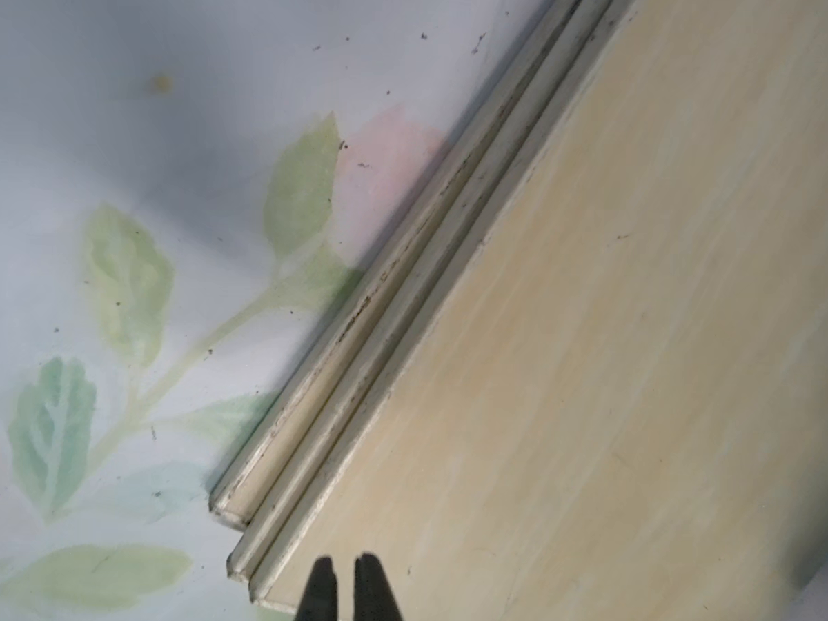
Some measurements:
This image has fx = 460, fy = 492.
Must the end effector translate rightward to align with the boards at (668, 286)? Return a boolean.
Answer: True
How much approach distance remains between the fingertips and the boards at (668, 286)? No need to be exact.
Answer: About 9 centimetres
